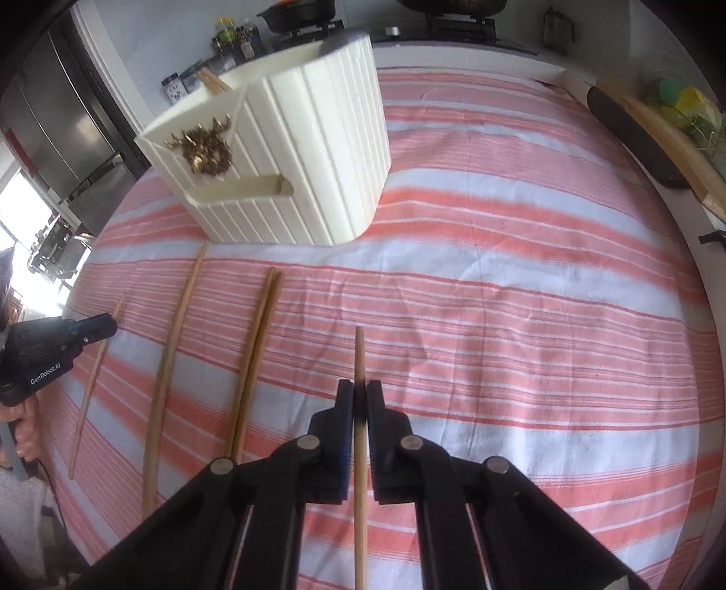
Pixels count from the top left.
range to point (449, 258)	0.168 metres
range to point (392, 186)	0.204 metres
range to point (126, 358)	0.187 metres
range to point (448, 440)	0.123 metres
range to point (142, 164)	0.573 metres
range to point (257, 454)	0.135 metres
